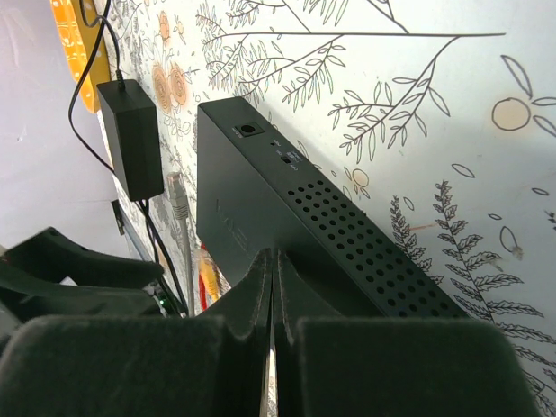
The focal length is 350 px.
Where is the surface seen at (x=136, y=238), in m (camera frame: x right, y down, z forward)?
(-0.271, 0.057, 0.674)

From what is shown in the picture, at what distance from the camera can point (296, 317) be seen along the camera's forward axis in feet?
0.255

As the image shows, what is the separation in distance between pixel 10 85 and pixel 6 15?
9.9 cm

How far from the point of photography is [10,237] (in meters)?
0.669

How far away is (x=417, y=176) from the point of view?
112mm

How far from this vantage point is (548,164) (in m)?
0.082

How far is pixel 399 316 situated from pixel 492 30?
3.24 inches

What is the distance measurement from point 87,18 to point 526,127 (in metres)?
0.425

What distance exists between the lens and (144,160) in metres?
0.342

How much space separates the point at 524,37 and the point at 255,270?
93 mm

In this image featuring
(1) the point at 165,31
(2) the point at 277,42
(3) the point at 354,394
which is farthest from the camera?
(1) the point at 165,31

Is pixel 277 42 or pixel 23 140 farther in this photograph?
pixel 23 140

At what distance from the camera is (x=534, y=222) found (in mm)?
88

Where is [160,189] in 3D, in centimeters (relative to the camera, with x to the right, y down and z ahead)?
(-12.5, -2.0, 37.5)

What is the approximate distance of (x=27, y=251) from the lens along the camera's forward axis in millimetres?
311

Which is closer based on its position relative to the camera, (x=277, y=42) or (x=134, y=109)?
(x=277, y=42)

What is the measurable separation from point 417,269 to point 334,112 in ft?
0.212

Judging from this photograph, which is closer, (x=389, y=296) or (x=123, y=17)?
(x=389, y=296)

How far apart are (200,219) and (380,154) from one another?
0.448ft

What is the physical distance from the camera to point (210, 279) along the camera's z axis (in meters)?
0.320

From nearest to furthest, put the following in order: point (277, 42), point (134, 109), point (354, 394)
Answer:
point (354, 394) → point (277, 42) → point (134, 109)

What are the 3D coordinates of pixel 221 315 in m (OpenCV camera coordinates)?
(-0.013, 0.024, 0.079)

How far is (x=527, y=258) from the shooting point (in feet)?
0.302
